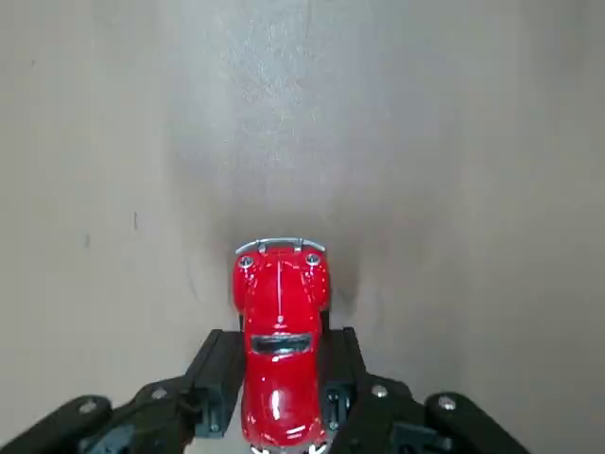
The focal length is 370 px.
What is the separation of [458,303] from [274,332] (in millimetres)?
106

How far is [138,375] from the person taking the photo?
197 mm

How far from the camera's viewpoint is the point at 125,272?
189 millimetres

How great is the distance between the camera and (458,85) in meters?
0.17

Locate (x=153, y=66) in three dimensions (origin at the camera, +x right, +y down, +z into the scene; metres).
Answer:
(-0.073, -0.079, 0.175)

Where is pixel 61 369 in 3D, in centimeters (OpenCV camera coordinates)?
(-13.2, 7.5, 19.7)

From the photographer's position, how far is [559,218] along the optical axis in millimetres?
183

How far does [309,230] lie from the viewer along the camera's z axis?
0.18 m

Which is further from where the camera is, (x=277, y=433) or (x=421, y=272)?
(x=421, y=272)

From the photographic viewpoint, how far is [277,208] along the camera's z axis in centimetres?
18.4

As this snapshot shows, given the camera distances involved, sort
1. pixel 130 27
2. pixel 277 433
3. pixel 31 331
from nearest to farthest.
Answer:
pixel 277 433 → pixel 130 27 → pixel 31 331

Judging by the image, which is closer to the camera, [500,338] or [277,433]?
[277,433]

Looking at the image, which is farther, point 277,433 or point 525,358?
point 525,358

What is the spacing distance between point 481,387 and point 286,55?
0.20 meters

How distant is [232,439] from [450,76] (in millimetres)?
220

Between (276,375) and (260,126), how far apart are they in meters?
0.11

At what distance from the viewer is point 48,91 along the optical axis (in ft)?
0.58

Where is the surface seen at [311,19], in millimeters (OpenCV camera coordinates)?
(3, -100, 171)

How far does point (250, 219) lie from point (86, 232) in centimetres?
8.5

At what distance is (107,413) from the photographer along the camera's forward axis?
0.293ft

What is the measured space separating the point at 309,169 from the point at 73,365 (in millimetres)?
165

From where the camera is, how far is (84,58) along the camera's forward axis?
0.574 ft

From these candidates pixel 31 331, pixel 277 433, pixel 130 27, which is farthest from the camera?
pixel 31 331
